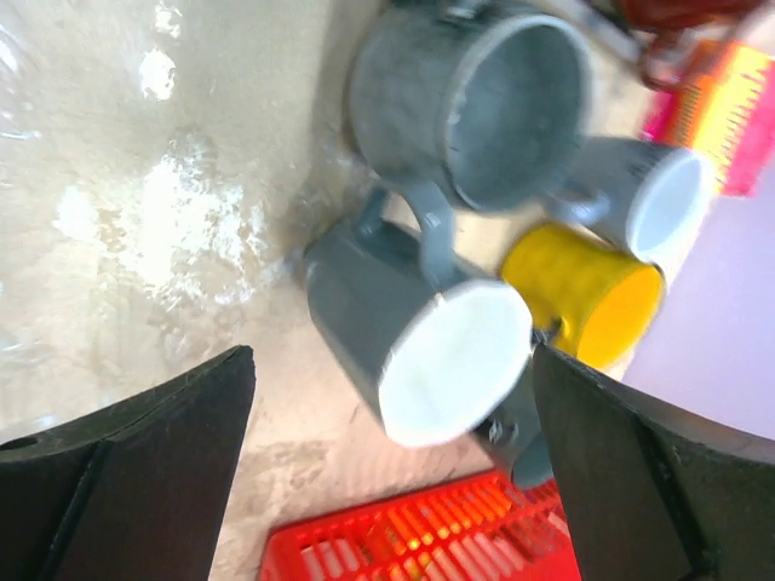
> Which way should the wrist camera pan, left or right, to bring the yellow mug to the middle of the image?
Right
> In standard image pixel coordinates, would the check x(the yellow mug) < x(the curved handle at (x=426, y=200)) pass?
No
